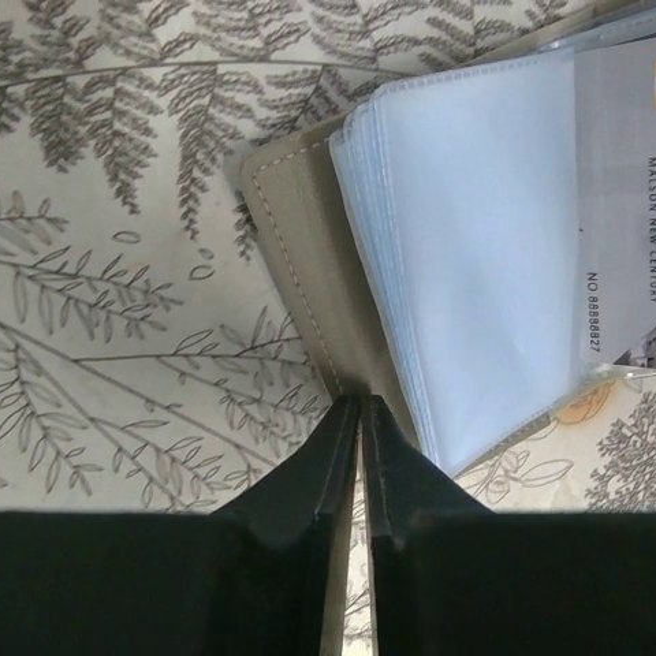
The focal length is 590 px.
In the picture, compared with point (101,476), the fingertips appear higher.
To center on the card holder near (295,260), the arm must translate left.
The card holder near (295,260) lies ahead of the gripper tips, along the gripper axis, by 17 mm.
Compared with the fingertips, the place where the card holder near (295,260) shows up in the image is higher.
